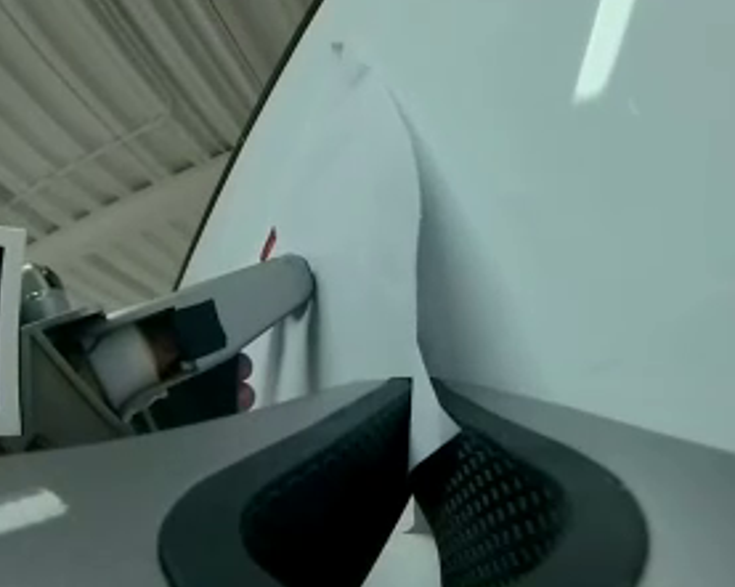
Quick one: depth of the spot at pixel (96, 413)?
4.9 in

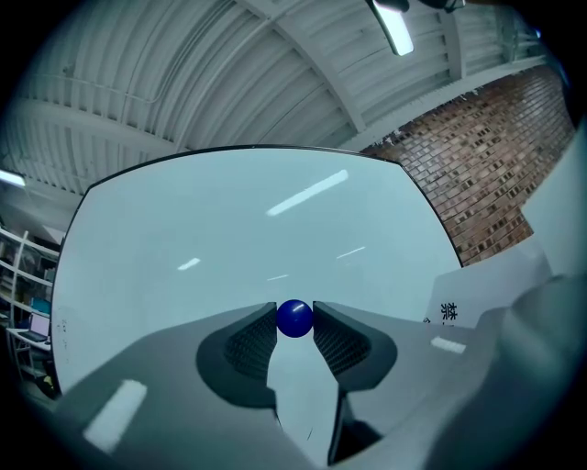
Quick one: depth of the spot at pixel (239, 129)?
45.8 in

